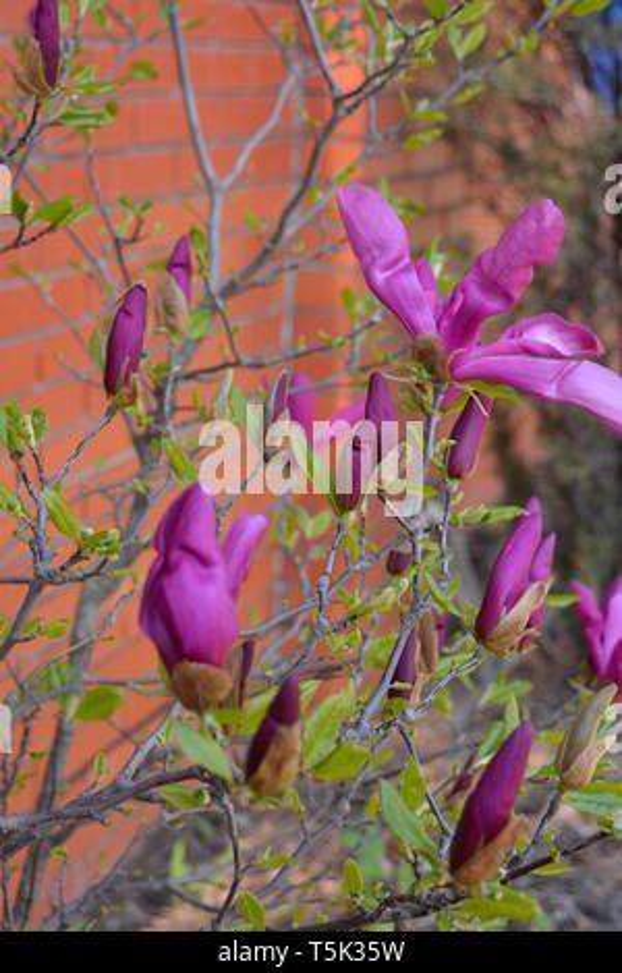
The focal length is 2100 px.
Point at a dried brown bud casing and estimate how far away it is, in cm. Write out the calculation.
Location: (490, 855)
Edges: (457, 884), (527, 820)
Size in the image = √((527 − 457)² + (884 − 820)²) = 95 px
Physical size ≈ 3.1 cm
Distance = focal length × physical size / size in the image = 2100 × 3.1 / 95 = 68.5 cm
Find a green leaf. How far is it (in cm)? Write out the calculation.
Location: (324, 727)
Edges: (307, 766), (349, 689)
Size in the image = √((349 − 307)² + (766 − 689)²) = 88 px
Physical size ≈ 3.1 cm
Distance = focal length × physical size / size in the image = 2100 × 3.1 / 88 = 74.0 cm
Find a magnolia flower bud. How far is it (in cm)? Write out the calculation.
Location: (198, 596)
Edges: (189, 708), (204, 488)
Size in the image = √((204 − 189)² + (708 − 488)²) = 221 px
Physical size ≈ 6.8 cm
Distance = focal length × physical size / size in the image = 2100 × 6.8 / 221 = 64.6 cm
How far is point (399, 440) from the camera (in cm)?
76.8
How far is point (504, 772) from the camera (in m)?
0.670
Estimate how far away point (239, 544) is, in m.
0.696
